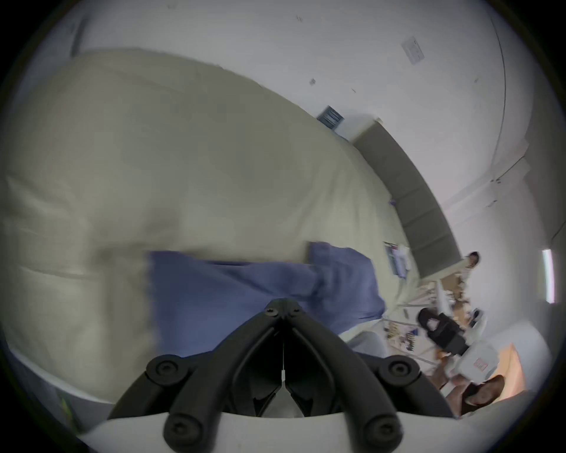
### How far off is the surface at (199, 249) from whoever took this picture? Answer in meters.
0.212 m

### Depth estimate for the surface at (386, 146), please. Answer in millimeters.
997 mm

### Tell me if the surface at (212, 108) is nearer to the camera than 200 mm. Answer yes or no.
no

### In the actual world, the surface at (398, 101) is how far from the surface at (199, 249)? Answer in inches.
64.0 in

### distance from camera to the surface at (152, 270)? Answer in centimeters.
16.1 cm

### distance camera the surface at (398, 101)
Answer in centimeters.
88.2 cm

